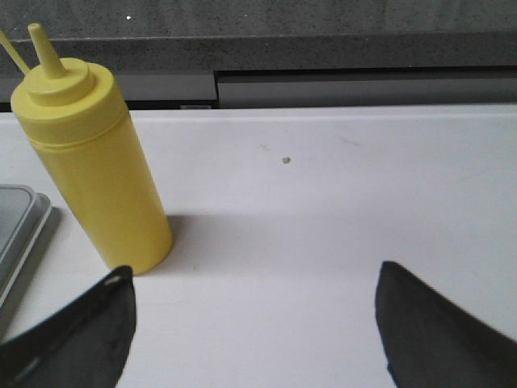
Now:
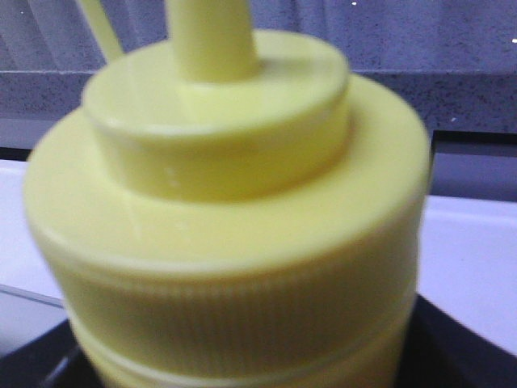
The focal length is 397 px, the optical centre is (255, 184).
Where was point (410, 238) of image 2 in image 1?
[122, 110]
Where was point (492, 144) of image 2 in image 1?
[246, 76]
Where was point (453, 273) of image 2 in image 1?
[223, 149]
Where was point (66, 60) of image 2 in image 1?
out of view
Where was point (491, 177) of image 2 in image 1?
[250, 96]
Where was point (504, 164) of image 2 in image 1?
[255, 87]
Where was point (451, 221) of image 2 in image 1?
[228, 122]
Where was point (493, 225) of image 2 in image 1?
[249, 122]
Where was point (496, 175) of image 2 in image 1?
[252, 94]
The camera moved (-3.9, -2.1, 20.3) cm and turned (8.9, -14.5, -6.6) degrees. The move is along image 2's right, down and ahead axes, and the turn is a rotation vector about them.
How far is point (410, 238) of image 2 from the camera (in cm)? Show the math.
Match in image 1: (122, 110)
Lens distortion: small
Without the rotation = (122, 110) rotated by (-8.9, 14.5, 6.6) degrees = (234, 166)
Parallax in x = 234 − 410 = -176 px
Pixels from centre = 234 − 255 = -21 px
Depth = (focal length × move right − pixels from centre × move ahead) / parallax = (397 × (-3.9) − (-21) × 20.3) / (-176) = (-1548.3 − (-426.3)) / (-176) = -1122 / (-176) = 6.4 cm
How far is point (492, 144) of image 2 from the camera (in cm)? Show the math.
Match in image 1: (246, 76)
Lens distortion: small
Without the rotation = (246, 76) rotated by (-8.9, 14.5, 6.6) degrees = (356, 144)
Parallax in x = 356 − 492 = -136 px
Pixels from centre = 356 − 255 = 101 px
Depth = (focal length × move right − pixels from centre × move ahead) / parallax = (397 × (-3.9) − 101 × 20.3) / (-136) = (-1548.3 − 2050.3) / (-136) = -3598.6 / (-136) = 26.5 cm
